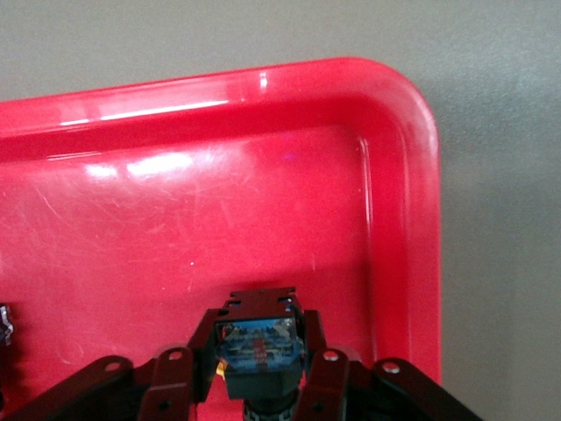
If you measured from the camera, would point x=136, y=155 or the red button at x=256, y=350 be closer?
red button at x=256, y=350
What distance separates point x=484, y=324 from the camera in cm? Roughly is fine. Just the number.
18
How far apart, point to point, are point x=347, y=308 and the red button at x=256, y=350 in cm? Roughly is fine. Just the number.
6
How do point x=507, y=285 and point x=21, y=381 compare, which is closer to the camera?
point x=507, y=285
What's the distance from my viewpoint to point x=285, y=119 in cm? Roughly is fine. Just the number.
15
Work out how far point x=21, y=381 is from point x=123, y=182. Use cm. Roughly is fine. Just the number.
14
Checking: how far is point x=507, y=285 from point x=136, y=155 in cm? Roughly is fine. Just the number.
20
